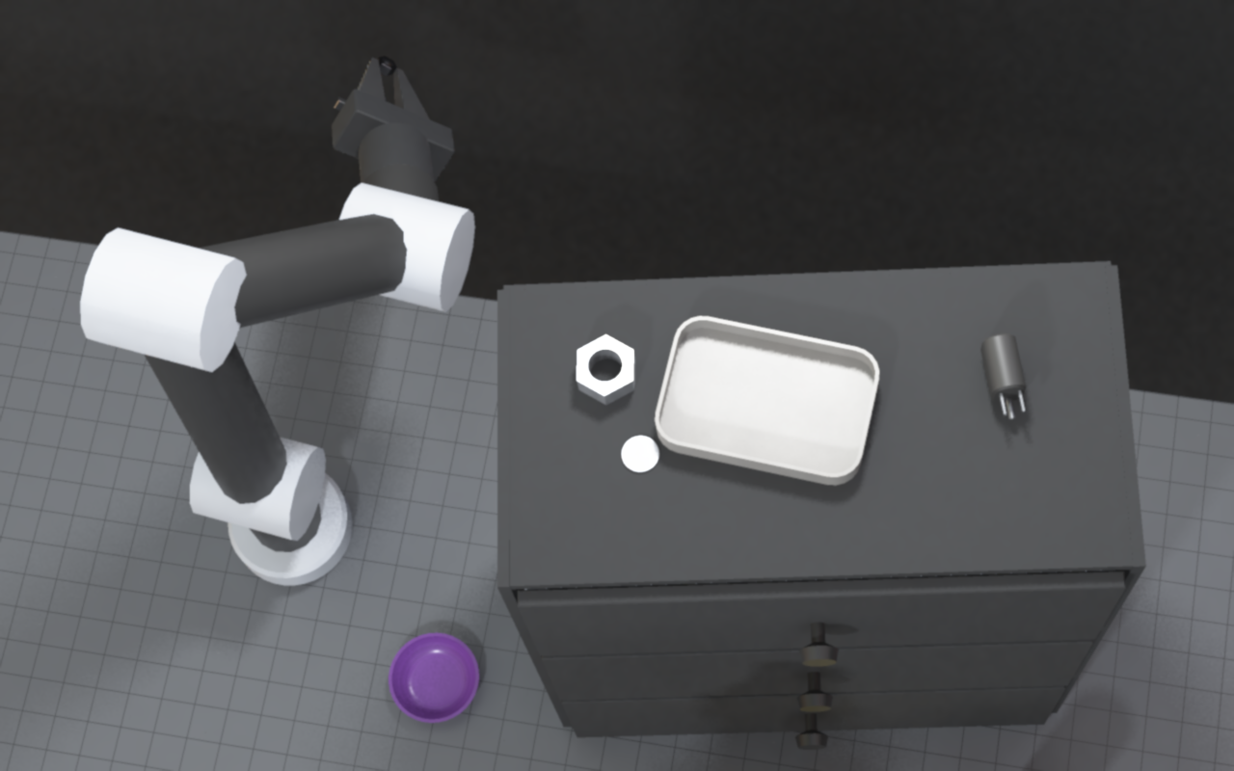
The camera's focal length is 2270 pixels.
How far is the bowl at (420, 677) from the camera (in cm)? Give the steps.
Physical span ≈ 8.0 cm
Edges: (388, 677), (478, 677)
Span in pixels = 478 - 388 = 90 px
Distance = focal length · physical span / span in pixels = 2270 · 8.0 / 90 = 201.8 cm
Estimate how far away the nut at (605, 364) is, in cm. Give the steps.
Physical span ≈ 4.8 cm
Edges: (605, 335), (605, 404)
Span in pixels = 404 - 335 = 69 px
Distance = focal length · physical span / span in pixels = 2270 · 4.8 / 69 = 157.9 cm
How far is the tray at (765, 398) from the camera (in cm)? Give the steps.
Physical span ≈ 14.4 cm
Edges: (664, 377), (869, 421)
Span in pixels = √((869 - 664)² + (421 - 377)²) = 210 px
Distance = focal length · physical span / span in pixels = 2270 · 14.4 / 210 = 155.7 cm
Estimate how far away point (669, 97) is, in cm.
222.1
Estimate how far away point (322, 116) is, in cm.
240.8
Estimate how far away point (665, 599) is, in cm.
153.1
